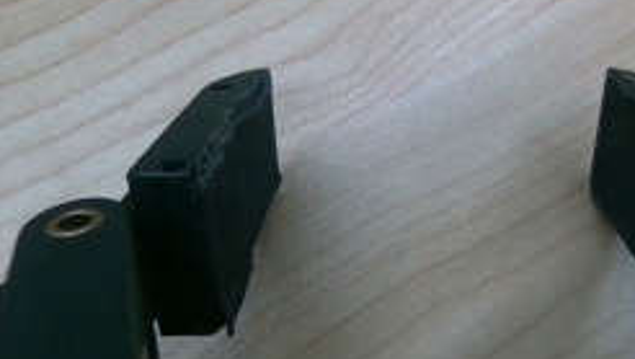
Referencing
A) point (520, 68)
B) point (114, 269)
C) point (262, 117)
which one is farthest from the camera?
point (520, 68)

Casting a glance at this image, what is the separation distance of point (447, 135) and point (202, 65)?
53 mm

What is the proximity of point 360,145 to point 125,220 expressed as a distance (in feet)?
0.163

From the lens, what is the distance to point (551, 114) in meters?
0.107

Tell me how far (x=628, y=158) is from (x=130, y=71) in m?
0.098

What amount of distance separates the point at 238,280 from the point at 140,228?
1.6cm

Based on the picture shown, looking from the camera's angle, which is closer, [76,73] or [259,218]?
[259,218]

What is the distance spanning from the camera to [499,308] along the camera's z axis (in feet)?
0.313

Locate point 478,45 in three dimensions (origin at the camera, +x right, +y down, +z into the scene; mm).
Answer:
(34, -29, 114)

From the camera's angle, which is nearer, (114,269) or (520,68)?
(114,269)

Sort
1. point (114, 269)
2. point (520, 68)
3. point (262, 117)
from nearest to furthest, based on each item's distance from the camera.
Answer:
point (114, 269)
point (262, 117)
point (520, 68)

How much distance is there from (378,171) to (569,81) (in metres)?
0.044

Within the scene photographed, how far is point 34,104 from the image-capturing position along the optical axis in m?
0.121

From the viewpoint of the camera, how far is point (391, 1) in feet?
0.396

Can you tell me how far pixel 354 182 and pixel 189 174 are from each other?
0.143 ft

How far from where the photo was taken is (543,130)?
0.347 ft

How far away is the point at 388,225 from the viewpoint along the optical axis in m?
0.103

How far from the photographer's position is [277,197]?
10.8 centimetres

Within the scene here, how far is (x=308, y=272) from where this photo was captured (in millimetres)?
102

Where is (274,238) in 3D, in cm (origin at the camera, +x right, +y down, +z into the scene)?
(-0.7, 1.1, 10.5)

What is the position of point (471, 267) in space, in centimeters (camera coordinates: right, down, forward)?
(2.7, 1.6, 9.8)

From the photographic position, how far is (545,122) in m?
0.106
